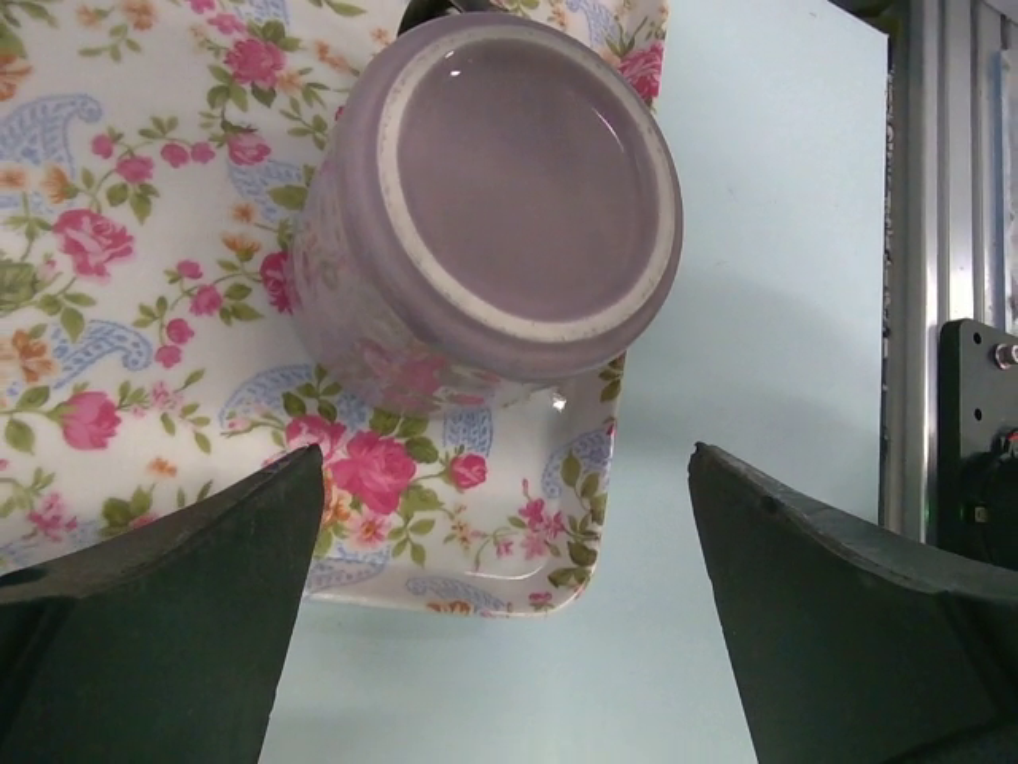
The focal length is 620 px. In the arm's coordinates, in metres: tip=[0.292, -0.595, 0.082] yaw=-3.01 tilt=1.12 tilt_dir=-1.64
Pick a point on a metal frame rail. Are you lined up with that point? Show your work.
Metal frame rail: pixel (939, 239)
Where the gripper would land if lowered vertically: (438, 473)
Gap right in the image: about 0.273 m
Gap up in the image: about 0.128 m
Image right, in the arm's axes = (cos(yaw), sin(yaw)) = (cos(-3.01), sin(-3.01)) = (-0.991, -0.131)
Image up, in the arm's axes = (-sin(yaw), cos(yaw)) = (0.131, -0.991)
Move = gap right * image right + gap up * image up = 0.273 * (-0.991, -0.131) + 0.128 * (0.131, -0.991) = (-0.254, -0.163) m
Goal = tip + move = (0.292, -0.595) + (-0.254, -0.163) = (0.038, -0.758) m
Distance to move = sqrt((-0.254)^2 + (-0.163)^2) = 0.302 m
Lined up (within 0.02 m)? 0.302 >= 0.02, so no
